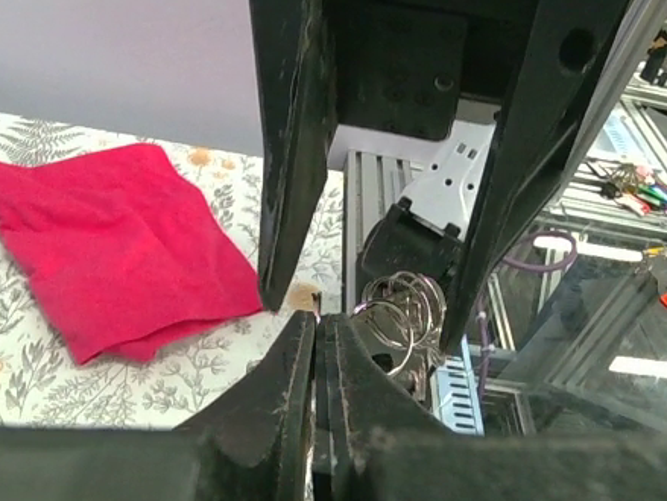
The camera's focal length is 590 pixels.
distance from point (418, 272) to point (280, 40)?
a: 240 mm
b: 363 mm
b: 363 mm
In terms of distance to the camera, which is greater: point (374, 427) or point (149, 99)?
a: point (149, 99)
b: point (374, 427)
a: point (149, 99)
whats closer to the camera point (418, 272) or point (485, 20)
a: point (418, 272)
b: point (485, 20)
b: point (485, 20)
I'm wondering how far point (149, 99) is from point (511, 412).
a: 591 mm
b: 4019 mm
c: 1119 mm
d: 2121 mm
a: 591 mm
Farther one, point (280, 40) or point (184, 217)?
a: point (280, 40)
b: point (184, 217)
b: point (184, 217)
